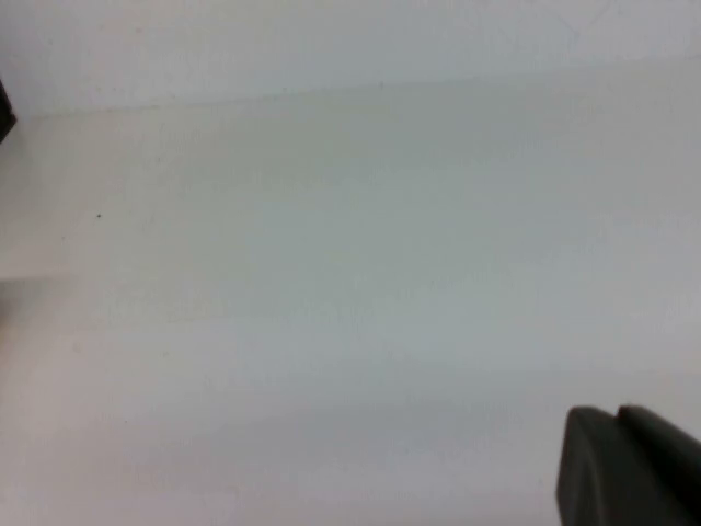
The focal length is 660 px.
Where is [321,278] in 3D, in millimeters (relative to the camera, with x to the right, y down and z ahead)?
(-16, 1, 384)

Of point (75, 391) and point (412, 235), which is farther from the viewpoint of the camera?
point (412, 235)

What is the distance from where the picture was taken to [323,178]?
46.8 cm

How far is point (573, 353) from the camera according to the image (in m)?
0.331

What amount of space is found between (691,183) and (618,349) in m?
0.170

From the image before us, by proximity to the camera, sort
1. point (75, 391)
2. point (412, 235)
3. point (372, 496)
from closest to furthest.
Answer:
point (372, 496) < point (75, 391) < point (412, 235)

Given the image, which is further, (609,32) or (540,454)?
(609,32)

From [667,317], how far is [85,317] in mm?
311

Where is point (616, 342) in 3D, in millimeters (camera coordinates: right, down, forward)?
(134, 33, 335)

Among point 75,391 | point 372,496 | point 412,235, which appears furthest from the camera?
point 412,235

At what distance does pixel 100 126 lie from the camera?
0.548m

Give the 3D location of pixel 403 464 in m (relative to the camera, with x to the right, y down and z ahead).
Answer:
(0.024, 0.081, 0.288)

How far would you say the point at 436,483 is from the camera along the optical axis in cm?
28.0

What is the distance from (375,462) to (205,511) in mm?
74

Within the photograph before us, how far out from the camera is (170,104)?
57.2 centimetres

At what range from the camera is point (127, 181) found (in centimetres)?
47.9

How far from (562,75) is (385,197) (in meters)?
0.237

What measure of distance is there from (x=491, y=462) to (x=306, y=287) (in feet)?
0.480

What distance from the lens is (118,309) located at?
374 millimetres

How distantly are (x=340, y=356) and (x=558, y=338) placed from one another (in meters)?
0.111

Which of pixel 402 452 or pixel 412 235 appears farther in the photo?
pixel 412 235

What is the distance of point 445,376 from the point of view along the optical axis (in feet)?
1.063

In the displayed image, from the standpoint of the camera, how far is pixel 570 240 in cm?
39.9
